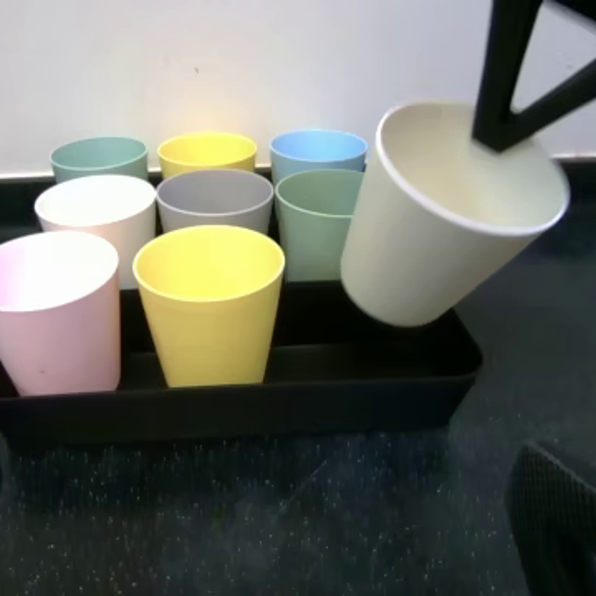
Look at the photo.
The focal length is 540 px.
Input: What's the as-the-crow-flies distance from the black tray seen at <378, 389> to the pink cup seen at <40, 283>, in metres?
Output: 0.185 m.
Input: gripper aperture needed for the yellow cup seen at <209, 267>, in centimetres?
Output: 6.3 cm.
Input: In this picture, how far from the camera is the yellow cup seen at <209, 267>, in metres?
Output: 0.300 m.
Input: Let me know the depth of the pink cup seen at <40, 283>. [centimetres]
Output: 28.9 cm.
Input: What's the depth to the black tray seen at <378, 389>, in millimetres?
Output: 266 mm.
